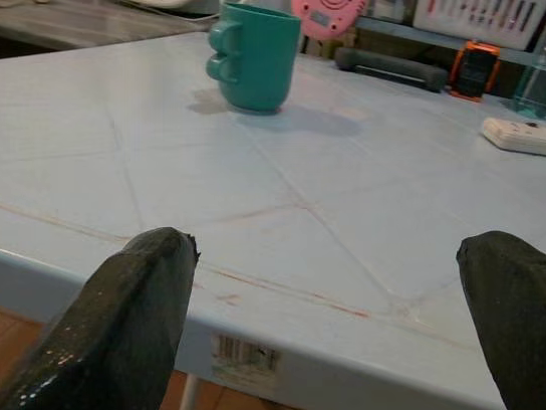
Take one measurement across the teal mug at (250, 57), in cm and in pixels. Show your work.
Real span ~ 7.9 cm
Edge pixels: (214, 50), (292, 66)
Span in the image = sqrt((292 - 214)**2 + (66 - 50)**2) = 80 px
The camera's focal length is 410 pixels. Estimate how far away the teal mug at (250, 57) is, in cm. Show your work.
Distance = focal length * real span / span in the image = 410 * 7.9 / 80 = 40.5 cm
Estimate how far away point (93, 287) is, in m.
0.068
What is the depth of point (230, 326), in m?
0.183
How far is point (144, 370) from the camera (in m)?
0.070
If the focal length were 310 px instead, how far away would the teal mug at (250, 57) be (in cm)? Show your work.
Distance = focal length * real span / span in the image = 310 * 7.9 / 80 = 30.6 cm
